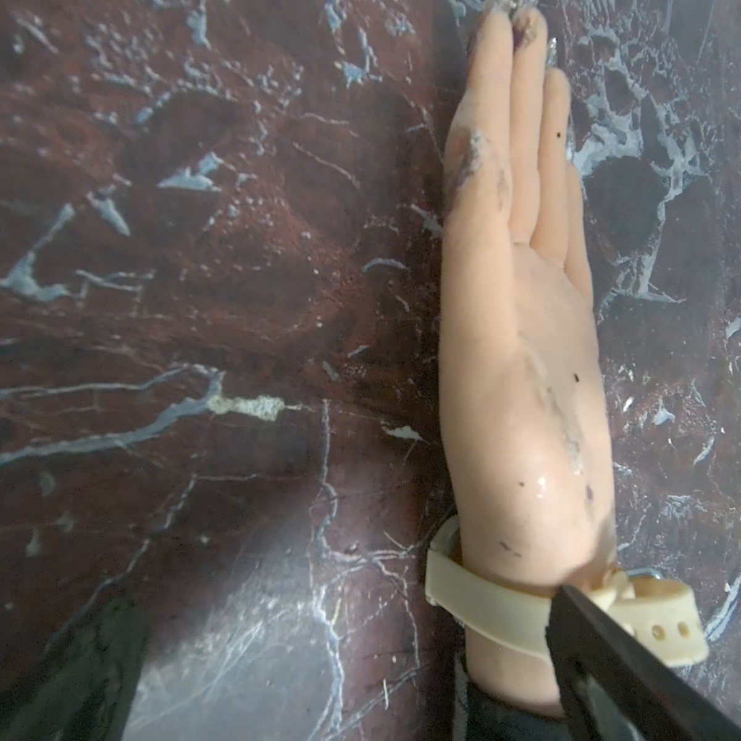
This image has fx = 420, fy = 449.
depth of the strap
Looks like 11 cm.
The strap relative to the end effector axis, up/down, as seen from the wrist camera?
Shift 1 cm down to line up.
need to line the fingers up with the strap, which way, left or right?
For the strap, it's right.
